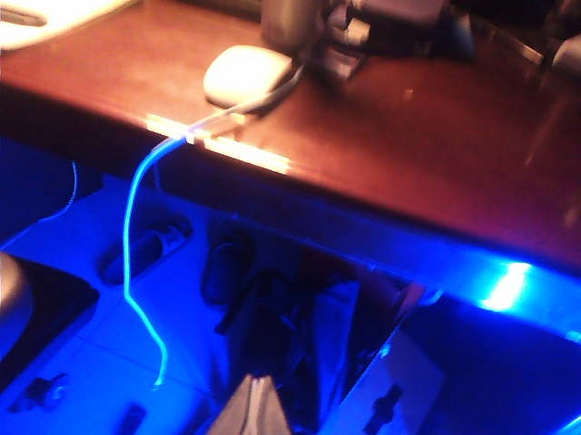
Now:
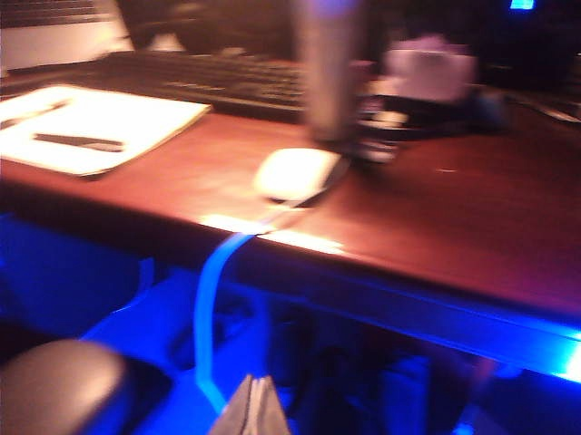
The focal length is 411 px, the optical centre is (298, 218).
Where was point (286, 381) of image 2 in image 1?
[220, 300]
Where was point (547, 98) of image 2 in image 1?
[514, 31]
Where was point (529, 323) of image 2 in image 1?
[472, 254]
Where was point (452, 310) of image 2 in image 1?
[398, 236]
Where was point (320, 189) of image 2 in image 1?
[271, 97]
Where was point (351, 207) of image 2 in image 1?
[304, 120]
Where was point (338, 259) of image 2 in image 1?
[283, 175]
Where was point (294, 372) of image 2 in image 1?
[230, 292]
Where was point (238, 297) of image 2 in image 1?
[176, 216]
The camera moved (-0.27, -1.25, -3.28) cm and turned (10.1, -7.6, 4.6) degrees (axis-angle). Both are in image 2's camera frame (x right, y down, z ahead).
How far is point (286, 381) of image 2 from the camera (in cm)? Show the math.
Same point in image 1: (220, 300)
Lens distortion: small
With the camera's turn undone = (220, 300) rotated by (-10.1, 7.6, -4.6) degrees = (283, 381)
Parallax in x = 283 − 286 = -3 px, too small to triangulate
Depth ≈ 109.5 cm
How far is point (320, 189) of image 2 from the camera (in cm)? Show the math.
Same point in image 1: (271, 97)
Lens distortion: small
With the camera's turn undone = (271, 97) rotated by (-10.1, 7.6, -4.6) degrees = (319, 173)
Parallax in y = 173 − 189 = -16 px
Pixels from centre = 173 − 218 = -45 px
Depth = (focal length × move down − pixels from centre × move ahead) ÷ parallax = (411 × (-1.25) − (-45) × (-3.28)) ÷ (-16) = (-513.75 − 147.6) ÷ (-16) = -661.35 ÷ (-16) = 41.3 cm
